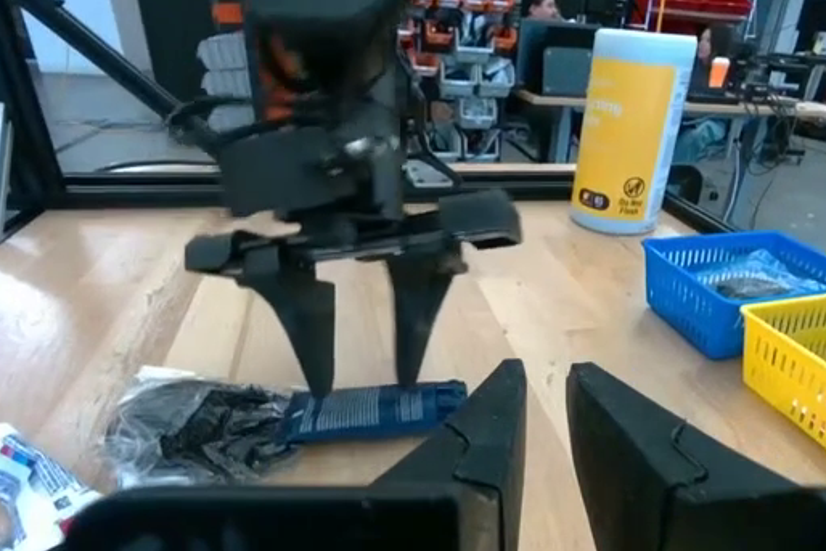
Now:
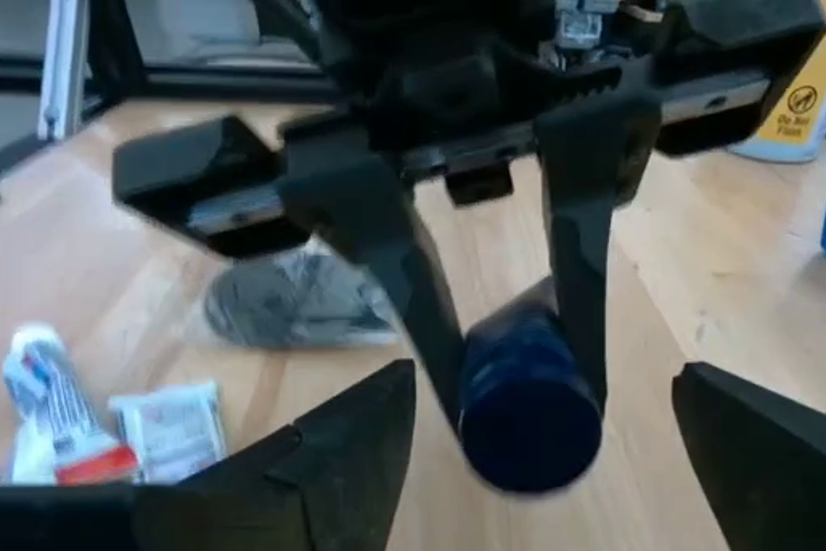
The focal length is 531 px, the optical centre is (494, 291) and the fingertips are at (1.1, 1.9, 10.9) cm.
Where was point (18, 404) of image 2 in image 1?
out of view
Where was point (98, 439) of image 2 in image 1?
[88, 494]
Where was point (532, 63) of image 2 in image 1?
[378, 218]
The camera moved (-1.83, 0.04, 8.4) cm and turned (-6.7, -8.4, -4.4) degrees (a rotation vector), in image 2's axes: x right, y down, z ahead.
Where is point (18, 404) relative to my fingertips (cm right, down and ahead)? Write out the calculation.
Same point in image 1: out of view, so can't triangulate
Depth by eye ≈ 18.8 cm
Right of the camera ≈ -17.1 cm
Down from the camera ≈ 4.0 cm
From the fingertips = (right, down, depth) - fingertips = (-17.1, 4.0, 18.8) - (1.1, 1.9, 10.9) = (-18.2, 2.1, 7.9) cm
If I closed now, would that point be between the fingertips? no
